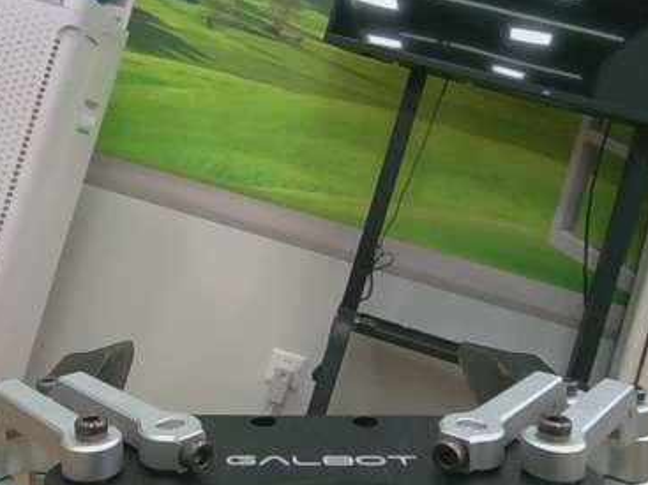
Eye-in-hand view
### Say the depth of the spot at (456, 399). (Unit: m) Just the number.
1.721

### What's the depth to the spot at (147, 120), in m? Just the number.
1.733

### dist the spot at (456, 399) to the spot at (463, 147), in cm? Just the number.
61.0

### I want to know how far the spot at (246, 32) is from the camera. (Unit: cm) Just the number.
172.0

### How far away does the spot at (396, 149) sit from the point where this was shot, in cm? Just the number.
158.9

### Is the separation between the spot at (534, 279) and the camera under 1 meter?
No

